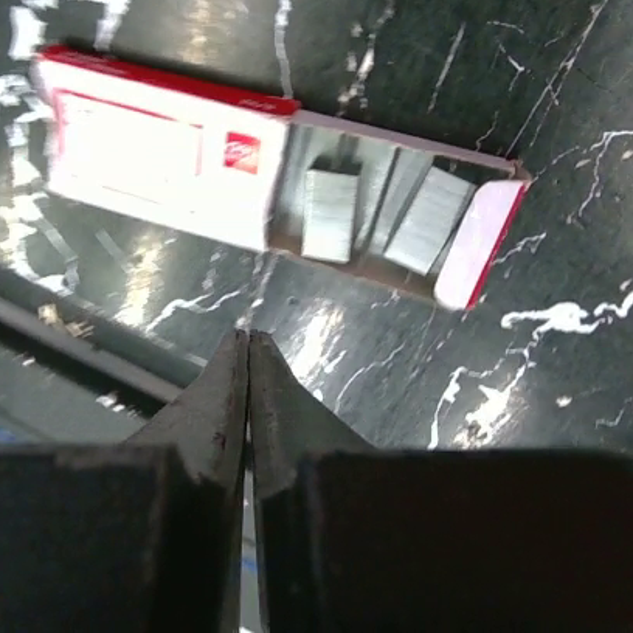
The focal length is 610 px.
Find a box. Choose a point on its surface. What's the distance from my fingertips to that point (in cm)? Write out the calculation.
Where the fingertips would meet: pixel (250, 346), depth ≈ 14.9 cm
Box: pixel (231, 166), depth ≈ 15.3 cm
Ahead = object depth - fingertip depth = 15.3 - 14.9 = 0.4 cm
Right of the fingertips ≈ -0.5 cm
Down from the fingertips ≈ -4.5 cm
Distance = √(ahead² + right² + down²) = √(0.4² + (-0.5)² + (-4.5)²) = 4.5 cm
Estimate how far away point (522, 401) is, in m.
0.178
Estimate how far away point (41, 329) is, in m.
0.254
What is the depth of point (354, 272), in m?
0.162
